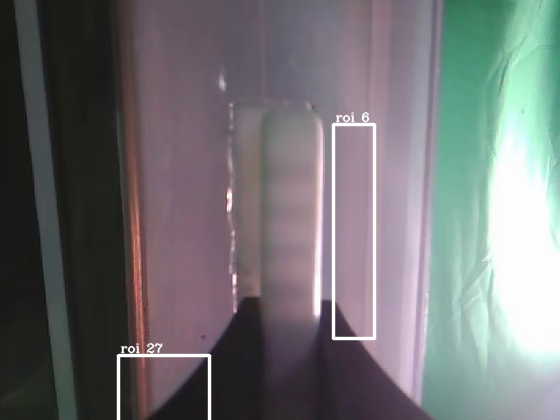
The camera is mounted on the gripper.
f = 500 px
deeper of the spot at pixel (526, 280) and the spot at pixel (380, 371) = The spot at pixel (526, 280).
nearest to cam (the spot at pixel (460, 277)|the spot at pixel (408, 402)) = The spot at pixel (408, 402).
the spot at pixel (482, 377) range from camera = 0.573 meters.
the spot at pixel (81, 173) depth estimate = 0.279 meters.
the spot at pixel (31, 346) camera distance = 0.305 meters.
